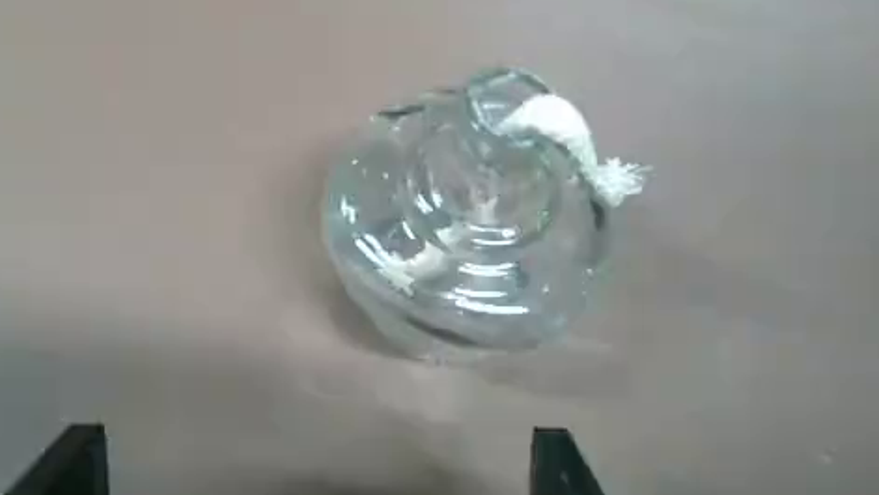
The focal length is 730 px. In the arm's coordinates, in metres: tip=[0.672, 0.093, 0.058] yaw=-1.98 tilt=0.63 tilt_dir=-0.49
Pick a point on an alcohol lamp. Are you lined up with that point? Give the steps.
Alcohol lamp: pixel (473, 221)
Going straight down, the gripper lands at: (325, 476)
Gap right in the image ≈ 0.041 m
Gap up in the image ≈ 0.064 m
Image right, in the arm's axes = (cos(yaw), sin(yaw)) = (cos(-1.98), sin(-1.98)) = (-0.398, -0.917)
Image up, in the arm's axes = (-sin(yaw), cos(yaw)) = (0.917, -0.398)
Move = gap right * image right + gap up * image up = 0.041 * (-0.398, -0.917) + 0.064 * (0.917, -0.398) = (0.042, -0.063) m
New position = tip + move = (0.672, 0.093) + (0.042, -0.063) = (0.714, 0.030) m
Length of the move = sqrt(0.042^2 + (-0.063)^2) = 0.076 m
Lined up (within 0.02 m)? 0.076 >= 0.02, so no
